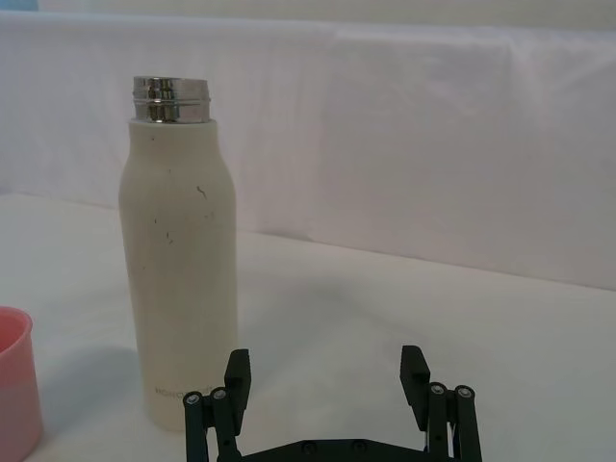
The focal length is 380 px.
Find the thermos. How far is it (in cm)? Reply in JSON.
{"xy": [180, 269], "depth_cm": 21.2}
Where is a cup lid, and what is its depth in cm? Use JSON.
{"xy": [16, 380], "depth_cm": 21.5}
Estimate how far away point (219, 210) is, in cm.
21.2
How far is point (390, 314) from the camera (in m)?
0.413
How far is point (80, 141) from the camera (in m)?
0.618
